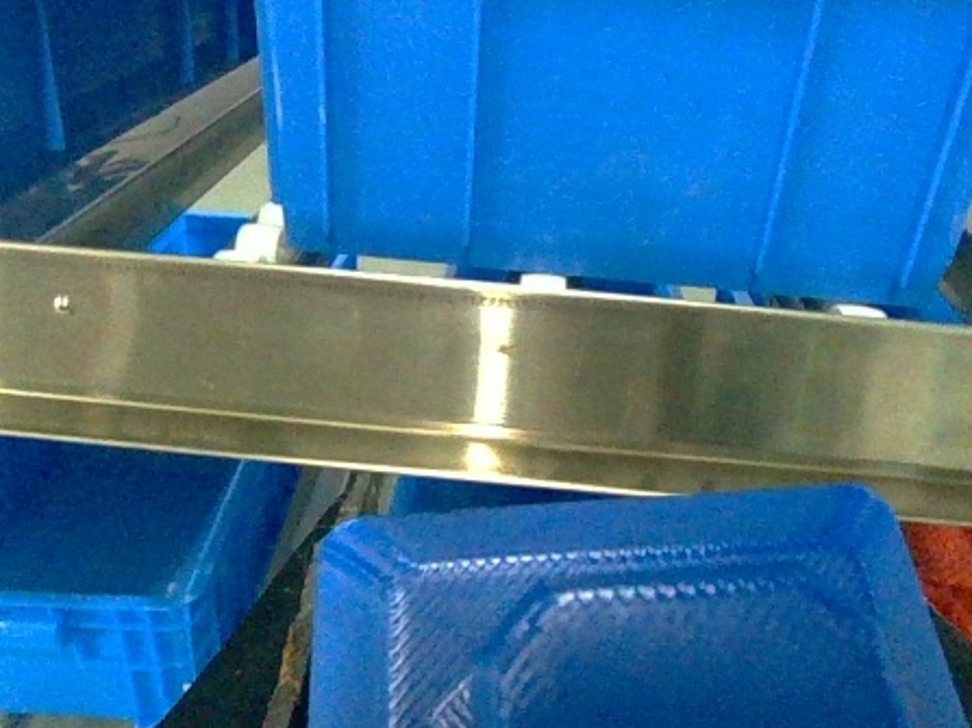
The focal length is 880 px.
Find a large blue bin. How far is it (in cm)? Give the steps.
Position in the image: (625, 668)
Edges: (316, 662), (942, 662)
Span in the image = 942 − 316 = 626 px
Actual span ≈ 4.6 cm
Distance = focal length × actual span / span in the image = 880 × 4.6 / 626 = 6.5 cm
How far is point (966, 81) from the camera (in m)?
0.353
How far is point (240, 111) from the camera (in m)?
0.606
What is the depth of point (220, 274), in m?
0.343
